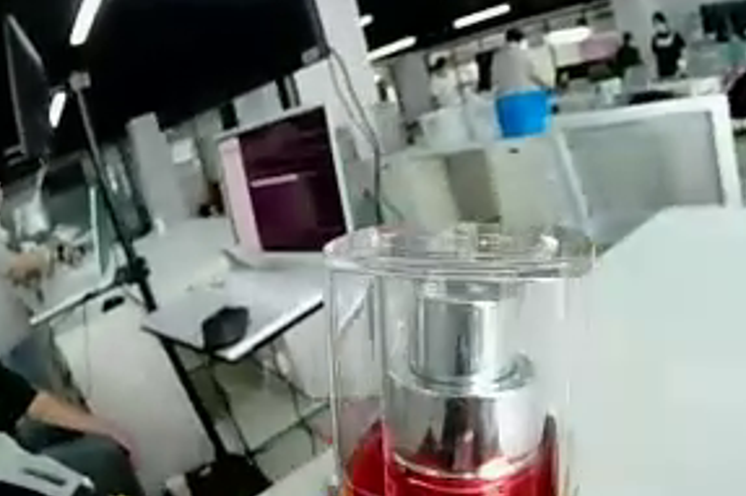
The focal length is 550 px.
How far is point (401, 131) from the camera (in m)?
4.049
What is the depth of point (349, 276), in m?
0.080
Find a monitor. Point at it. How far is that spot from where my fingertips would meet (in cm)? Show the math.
Where the fingertips would meet: pixel (495, 489), depth ≈ 12.8 cm
Monitor: pixel (279, 170), depth ≈ 80.9 cm
Forward = object depth - fingertip depth = 80.9 - 12.8 = 68.1 cm
Right of the fingertips ≈ -27.3 cm
Down from the fingertips ≈ -20.1 cm
Total distance = √(forward² + right² + down²) = √(68.1² + (-27.3)² + (-20.1)²) = 76.1 cm
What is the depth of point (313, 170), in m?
0.761
